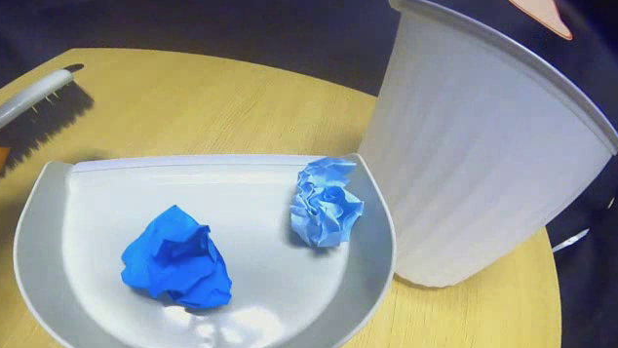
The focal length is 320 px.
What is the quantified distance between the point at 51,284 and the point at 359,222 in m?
0.176

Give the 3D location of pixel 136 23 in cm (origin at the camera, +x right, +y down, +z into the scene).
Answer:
(-29.8, -36.9, 49.7)

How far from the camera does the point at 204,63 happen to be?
17.00 inches

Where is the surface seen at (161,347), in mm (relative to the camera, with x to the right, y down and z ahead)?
(-67, 94, 114)

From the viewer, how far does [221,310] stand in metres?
0.137

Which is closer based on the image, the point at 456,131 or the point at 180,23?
the point at 456,131

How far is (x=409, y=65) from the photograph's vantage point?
0.581 ft

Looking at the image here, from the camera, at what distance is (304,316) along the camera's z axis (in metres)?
0.146

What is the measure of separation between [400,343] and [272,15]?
0.532m

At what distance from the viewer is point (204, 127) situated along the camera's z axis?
0.976 feet

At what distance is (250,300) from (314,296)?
0.035 meters

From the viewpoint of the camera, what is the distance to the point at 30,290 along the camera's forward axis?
0.294 ft

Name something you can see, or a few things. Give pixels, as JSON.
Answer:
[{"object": "ribbed white plastic bin", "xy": [478, 155]}]

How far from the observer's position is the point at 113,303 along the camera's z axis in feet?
0.401

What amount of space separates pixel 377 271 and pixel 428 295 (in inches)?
3.93

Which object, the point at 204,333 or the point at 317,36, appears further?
the point at 317,36

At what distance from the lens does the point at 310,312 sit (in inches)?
5.83
